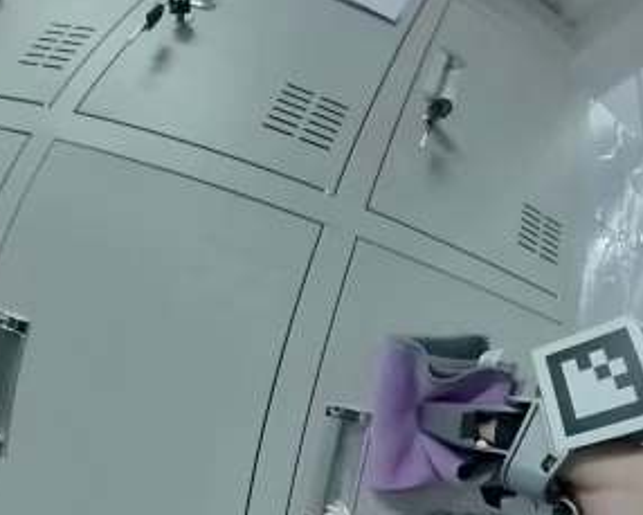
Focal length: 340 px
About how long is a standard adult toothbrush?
A standard adult toothbrush is about 19 centimetres long.
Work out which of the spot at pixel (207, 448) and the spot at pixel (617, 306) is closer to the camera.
spot at pixel (207, 448)
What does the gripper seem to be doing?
Holding a cloth near the cabinet
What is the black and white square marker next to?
The gripper holding the fabric
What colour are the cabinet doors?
Light grey
